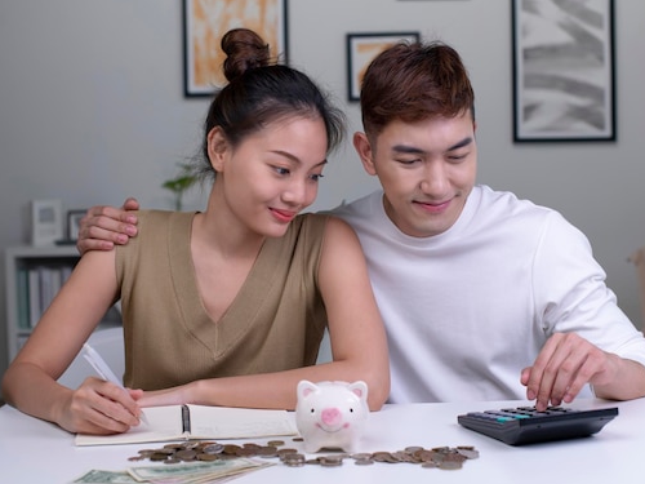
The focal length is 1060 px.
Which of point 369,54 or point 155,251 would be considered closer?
point 155,251

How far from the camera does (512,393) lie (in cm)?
198

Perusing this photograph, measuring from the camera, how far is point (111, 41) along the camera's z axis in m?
5.01

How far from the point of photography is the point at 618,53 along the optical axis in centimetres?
499

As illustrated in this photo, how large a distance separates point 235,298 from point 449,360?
17.1 inches

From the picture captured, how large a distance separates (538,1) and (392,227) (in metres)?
3.25

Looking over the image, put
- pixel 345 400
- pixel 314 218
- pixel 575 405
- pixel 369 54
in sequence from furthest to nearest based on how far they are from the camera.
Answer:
pixel 369 54 > pixel 314 218 > pixel 575 405 > pixel 345 400

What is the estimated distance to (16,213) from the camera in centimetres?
509

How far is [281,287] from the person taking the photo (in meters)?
1.90

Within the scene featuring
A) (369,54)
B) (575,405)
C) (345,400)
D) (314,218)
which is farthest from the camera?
(369,54)

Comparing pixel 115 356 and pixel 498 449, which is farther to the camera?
pixel 115 356

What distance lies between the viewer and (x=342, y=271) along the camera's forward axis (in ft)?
6.04

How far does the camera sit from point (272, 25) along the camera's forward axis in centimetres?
494

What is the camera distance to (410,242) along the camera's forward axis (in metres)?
1.97

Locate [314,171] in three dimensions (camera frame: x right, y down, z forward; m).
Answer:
(-0.01, -0.12, 1.79)

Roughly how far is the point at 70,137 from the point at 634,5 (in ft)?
8.94

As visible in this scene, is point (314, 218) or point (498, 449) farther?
point (314, 218)

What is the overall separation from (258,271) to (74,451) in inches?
23.4

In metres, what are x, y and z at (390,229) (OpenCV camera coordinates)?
(0.13, -0.02, 2.00)

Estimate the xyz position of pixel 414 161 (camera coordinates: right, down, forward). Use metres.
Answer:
(0.16, -0.14, 1.83)

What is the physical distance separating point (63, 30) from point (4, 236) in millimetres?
1016

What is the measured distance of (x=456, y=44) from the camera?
4949 mm

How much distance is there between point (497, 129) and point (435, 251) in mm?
3122
